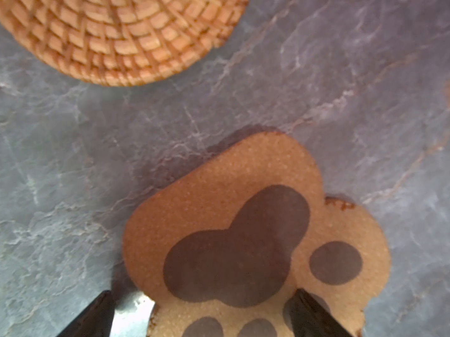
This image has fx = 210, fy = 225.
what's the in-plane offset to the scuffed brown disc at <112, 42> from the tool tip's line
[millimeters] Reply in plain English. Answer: 31 mm to the left and 96 mm up, then it's aligned.
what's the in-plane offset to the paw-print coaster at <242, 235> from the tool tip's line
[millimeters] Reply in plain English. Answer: 19 mm to the right and 28 mm up, then it's aligned.
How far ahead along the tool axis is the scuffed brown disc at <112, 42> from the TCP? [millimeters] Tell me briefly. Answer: Something like 30 mm.
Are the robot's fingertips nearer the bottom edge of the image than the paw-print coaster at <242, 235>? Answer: Yes.
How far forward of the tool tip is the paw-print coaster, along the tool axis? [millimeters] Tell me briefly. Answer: Around 10 mm forward.
